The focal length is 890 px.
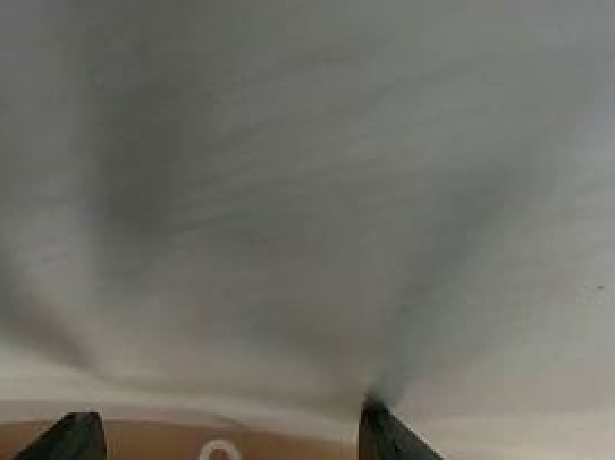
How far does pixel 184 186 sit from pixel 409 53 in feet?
0.102

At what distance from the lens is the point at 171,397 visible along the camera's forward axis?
164mm

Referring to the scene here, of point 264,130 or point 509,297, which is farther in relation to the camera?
point 509,297

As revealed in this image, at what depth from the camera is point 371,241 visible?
3.58 inches

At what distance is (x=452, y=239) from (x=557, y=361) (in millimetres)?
37

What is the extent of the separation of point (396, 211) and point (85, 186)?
0.101ft

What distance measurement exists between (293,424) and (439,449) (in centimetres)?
6.8

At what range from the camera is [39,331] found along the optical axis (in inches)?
5.41

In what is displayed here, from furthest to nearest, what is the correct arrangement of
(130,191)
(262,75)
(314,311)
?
(314,311) → (130,191) → (262,75)

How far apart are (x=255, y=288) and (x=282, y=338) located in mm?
18

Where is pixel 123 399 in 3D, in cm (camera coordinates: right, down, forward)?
(-3.6, 3.4, 17.1)

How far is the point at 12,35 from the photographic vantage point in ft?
0.214

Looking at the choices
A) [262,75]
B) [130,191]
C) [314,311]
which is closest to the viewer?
[262,75]

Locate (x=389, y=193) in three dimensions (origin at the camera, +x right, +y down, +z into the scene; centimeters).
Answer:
(0.7, -0.3, 8.1)

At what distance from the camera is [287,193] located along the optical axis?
84 millimetres

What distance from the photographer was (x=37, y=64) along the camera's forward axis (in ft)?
0.226

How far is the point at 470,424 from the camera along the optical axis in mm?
149

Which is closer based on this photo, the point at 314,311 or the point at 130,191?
the point at 130,191

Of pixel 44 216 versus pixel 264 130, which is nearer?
pixel 264 130

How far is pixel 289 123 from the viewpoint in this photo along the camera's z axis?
72mm

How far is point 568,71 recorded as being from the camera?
0.061 meters

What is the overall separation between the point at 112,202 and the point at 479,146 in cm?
3.9

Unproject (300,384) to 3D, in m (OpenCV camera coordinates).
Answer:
(-0.001, 0.025, 0.143)
